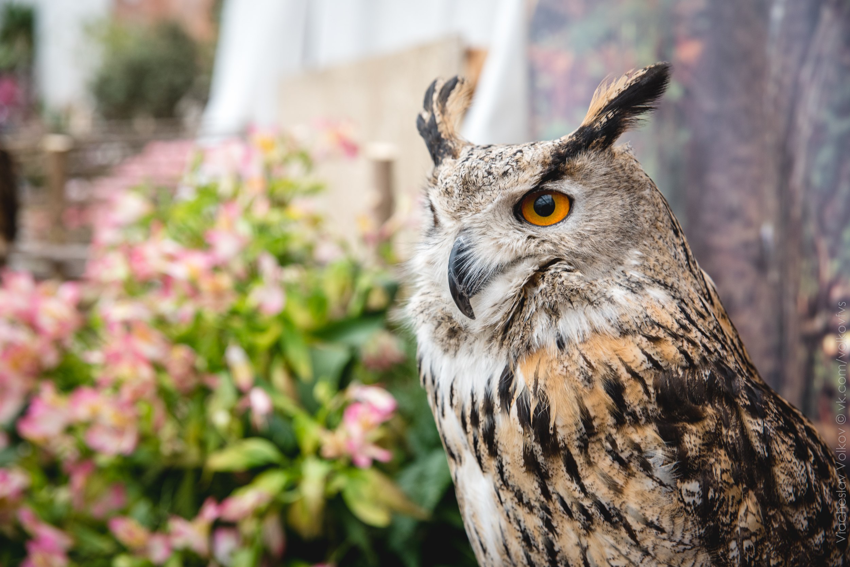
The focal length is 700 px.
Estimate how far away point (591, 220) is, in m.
0.760
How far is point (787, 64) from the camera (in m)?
1.315
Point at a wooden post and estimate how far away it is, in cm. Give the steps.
Pixel: (56, 180)
Endpoints: (56, 243), (57, 134)
Apparent size = sqrt((57 - 56)**2 + (243 - 134)**2) = 109 px
Real size ~ 49.2 cm
Distance from the camera = focal length * real size / apparent size = 700 * 49.2 / 109 = 316.0 cm
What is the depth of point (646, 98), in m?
0.744
